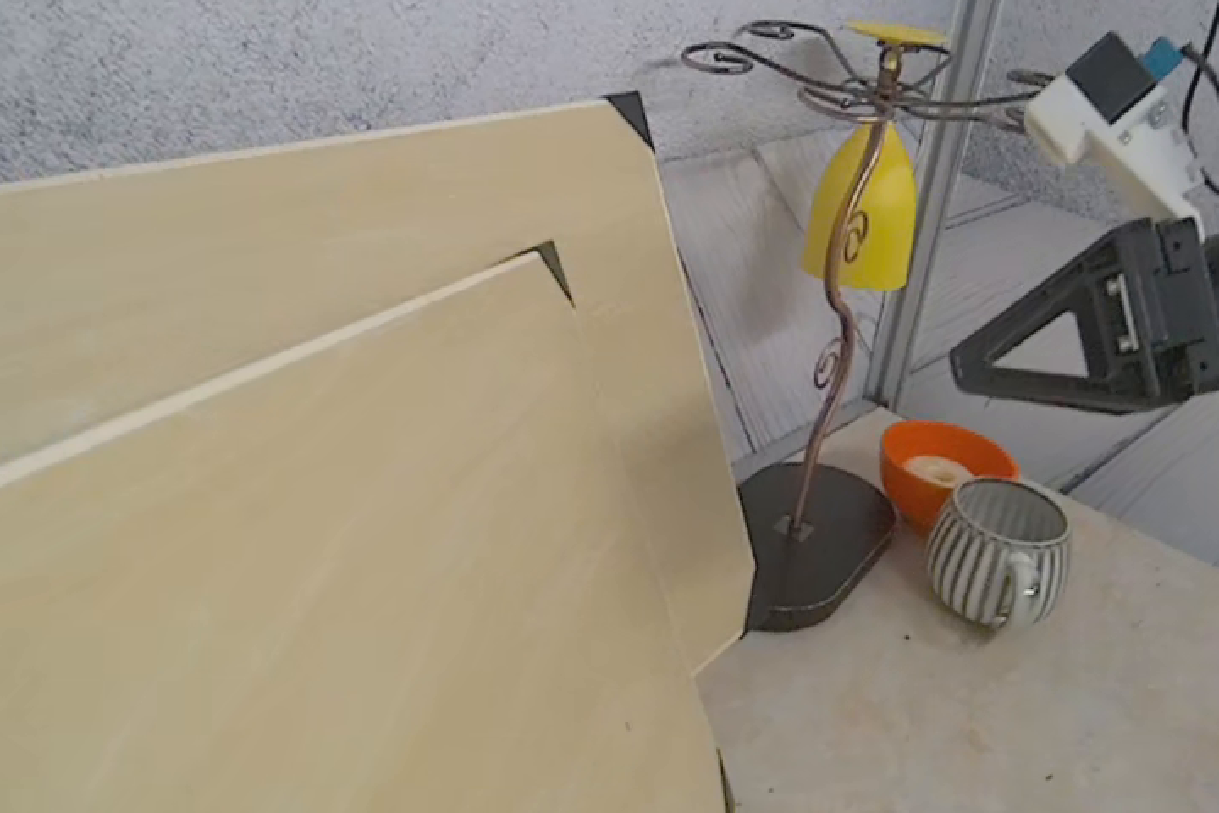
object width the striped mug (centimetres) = 8.4
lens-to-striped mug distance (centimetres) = 71.5
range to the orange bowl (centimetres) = 85.4
